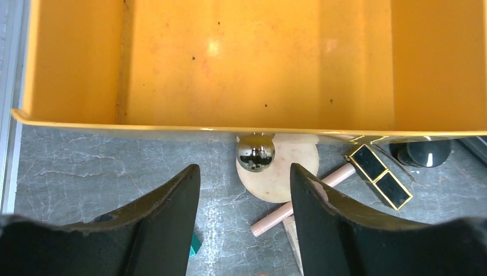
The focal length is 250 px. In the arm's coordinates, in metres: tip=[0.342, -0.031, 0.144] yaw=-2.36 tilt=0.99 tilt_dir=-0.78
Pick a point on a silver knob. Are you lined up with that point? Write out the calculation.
Silver knob: pixel (255, 152)
Spot straight below the gripper: (244, 169)
Gap right in the picture ~ 0.007 m
Gap up in the picture ~ 0.010 m
Picture right, in the arm's axes = (cos(yaw), sin(yaw)) = (cos(-2.36), sin(-2.36)) = (-0.710, -0.704)
Picture up, in the arm's axes = (-sin(yaw), cos(yaw)) = (0.704, -0.710)
Move = gap right * picture right + gap up * picture up = 0.007 * (-0.710, -0.704) + 0.010 * (0.704, -0.710) = (0.002, -0.012) m
New position = tip + move = (0.342, -0.031) + (0.002, -0.012) = (0.344, -0.043) m
Length of the move = sqrt(0.002**2 + (-0.012)**2) = 0.012 m
Lined up (within 0.02 m)? 0.012 < 0.02, so yes
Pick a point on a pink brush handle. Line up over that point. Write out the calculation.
Pink brush handle: pixel (274, 218)
Spot straight below the gripper: (244, 169)
Gap right in the picture ~ 0.027 m
Gap up in the picture ~ -0.054 m
Picture right, in the arm's axes = (cos(yaw), sin(yaw)) = (cos(-2.36), sin(-2.36)) = (-0.710, -0.704)
Picture up, in the arm's axes = (-sin(yaw), cos(yaw)) = (0.704, -0.710)
Move = gap right * picture right + gap up * picture up = 0.027 * (-0.710, -0.704) + (-0.054) * (0.704, -0.710) = (-0.057, 0.019) m
New position = tip + move = (0.342, -0.031) + (-0.057, 0.019) = (0.285, -0.012) m
Length of the move = sqrt((-0.057)**2 + 0.019**2) = 0.060 m
Lined up already (within 0.02 m)? 0.060 >= 0.02, so no
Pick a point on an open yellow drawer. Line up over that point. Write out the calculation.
Open yellow drawer: pixel (252, 63)
Spot straight below the gripper: (244, 169)
Gap right in the picture ~ 0.005 m
Gap up in the picture ~ 0.078 m
Picture right, in the arm's axes = (cos(yaw), sin(yaw)) = (cos(-2.36), sin(-2.36)) = (-0.710, -0.704)
Picture up, in the arm's axes = (-sin(yaw), cos(yaw)) = (0.704, -0.710)
Move = gap right * picture right + gap up * picture up = 0.005 * (-0.710, -0.704) + 0.078 * (0.704, -0.710) = (0.051, -0.059) m
New position = tip + move = (0.342, -0.031) + (0.051, -0.059) = (0.393, -0.090) m
Length of the move = sqrt(0.051**2 + (-0.059)**2) = 0.078 m
Lined up already (within 0.02 m)? 0.078 >= 0.02, so no
